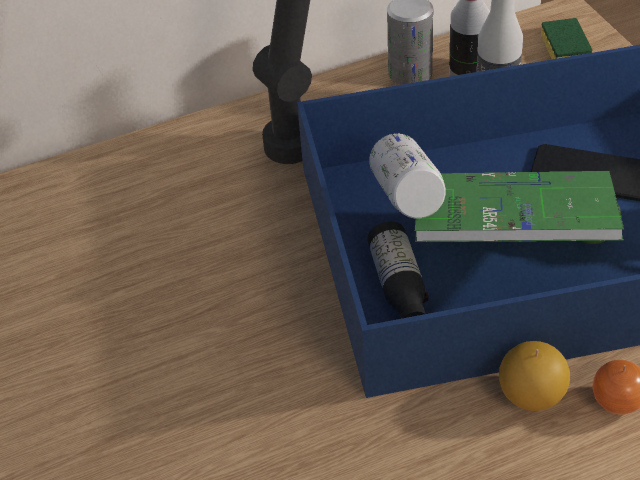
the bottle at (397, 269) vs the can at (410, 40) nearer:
The bottle.
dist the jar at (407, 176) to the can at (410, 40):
38cm.
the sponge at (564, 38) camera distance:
173cm.
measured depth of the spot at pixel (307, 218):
153cm.
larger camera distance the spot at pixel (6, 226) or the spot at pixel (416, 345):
The spot at pixel (6, 226).
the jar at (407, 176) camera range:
133cm.
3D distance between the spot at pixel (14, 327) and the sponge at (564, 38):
90cm.
